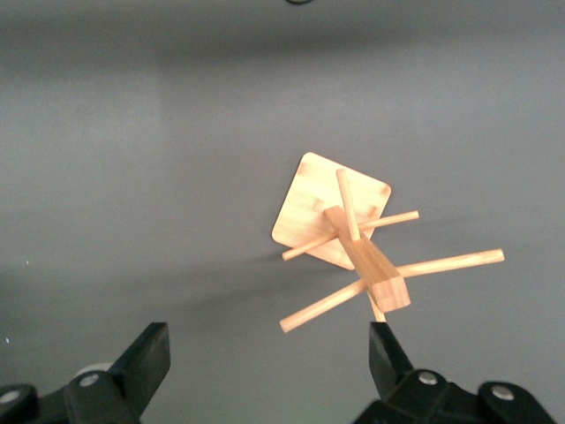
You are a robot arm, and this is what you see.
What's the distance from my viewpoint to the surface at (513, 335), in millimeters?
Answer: ~626 millimeters
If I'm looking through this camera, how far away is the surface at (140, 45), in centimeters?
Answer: ~54.1 centimeters
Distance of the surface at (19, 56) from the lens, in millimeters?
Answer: ~542 millimeters
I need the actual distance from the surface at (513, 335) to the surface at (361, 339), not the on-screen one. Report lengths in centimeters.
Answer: ~28.2 centimeters
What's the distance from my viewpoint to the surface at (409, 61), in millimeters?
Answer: ~547 millimeters
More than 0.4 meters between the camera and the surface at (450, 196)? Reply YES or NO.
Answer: YES
